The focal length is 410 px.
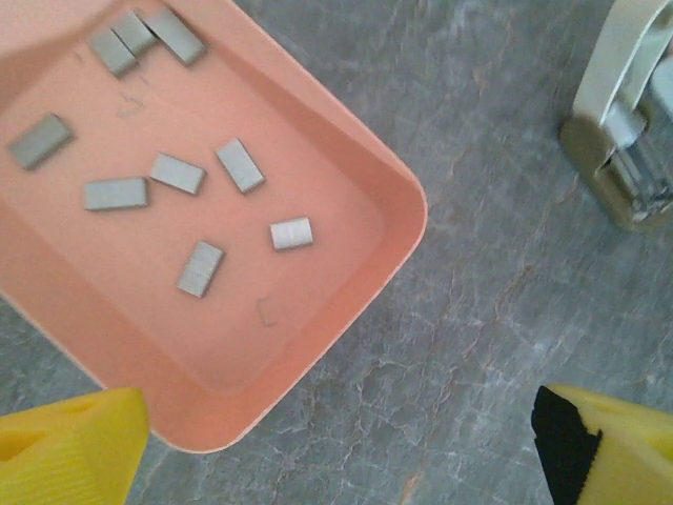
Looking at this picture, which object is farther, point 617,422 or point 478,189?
point 478,189

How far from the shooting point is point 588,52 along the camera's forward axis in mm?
208

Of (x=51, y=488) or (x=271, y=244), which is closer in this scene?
(x=51, y=488)

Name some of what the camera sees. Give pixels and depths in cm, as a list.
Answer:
- grey stone-patterned table (506, 315): 19.8 cm

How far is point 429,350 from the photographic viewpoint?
0.19m

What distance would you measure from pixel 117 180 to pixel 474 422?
198 millimetres

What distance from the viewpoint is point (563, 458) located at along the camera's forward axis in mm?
80

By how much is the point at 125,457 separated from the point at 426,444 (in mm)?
144

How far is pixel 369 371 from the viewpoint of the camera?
19.2 cm

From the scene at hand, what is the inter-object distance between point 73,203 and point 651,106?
28.4cm

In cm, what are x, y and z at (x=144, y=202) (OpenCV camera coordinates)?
(-8.3, -2.3, 18.3)

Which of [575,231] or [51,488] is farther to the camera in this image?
[575,231]

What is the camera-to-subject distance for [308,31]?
0.653 ft

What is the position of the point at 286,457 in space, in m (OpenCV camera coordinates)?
(-0.020, 0.093, 0.187)

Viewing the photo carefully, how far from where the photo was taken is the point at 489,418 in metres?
0.19

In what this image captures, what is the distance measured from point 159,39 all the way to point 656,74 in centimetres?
24.1

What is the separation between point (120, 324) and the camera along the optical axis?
6.89 inches

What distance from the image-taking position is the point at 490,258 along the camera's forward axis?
0.652 ft
